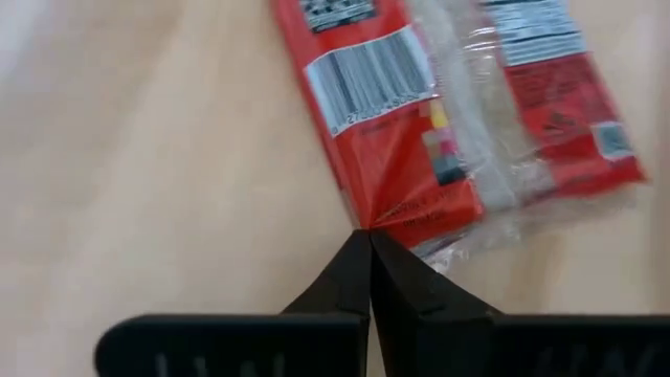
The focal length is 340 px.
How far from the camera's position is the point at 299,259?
10.0 centimetres

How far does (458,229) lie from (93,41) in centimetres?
13.1

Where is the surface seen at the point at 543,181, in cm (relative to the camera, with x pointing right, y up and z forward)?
(6.3, 0.3, 10.3)

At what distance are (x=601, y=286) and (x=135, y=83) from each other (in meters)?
0.162

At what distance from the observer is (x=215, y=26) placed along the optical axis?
0.115 m

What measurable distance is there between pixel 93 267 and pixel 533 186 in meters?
0.131

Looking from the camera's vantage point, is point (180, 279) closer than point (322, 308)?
No

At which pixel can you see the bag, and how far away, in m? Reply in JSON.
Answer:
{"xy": [379, 214], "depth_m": 0.098}

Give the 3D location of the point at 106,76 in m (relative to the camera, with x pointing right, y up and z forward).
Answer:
(-0.074, 0.037, 0.108)

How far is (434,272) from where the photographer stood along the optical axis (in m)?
0.075

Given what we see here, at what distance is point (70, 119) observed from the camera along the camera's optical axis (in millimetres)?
104

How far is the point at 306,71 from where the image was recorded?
105 millimetres

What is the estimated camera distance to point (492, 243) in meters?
0.106

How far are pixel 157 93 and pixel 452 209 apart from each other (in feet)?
0.322

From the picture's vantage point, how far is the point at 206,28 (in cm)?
11.4

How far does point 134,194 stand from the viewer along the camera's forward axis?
10.0 cm

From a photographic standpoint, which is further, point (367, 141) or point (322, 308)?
point (367, 141)
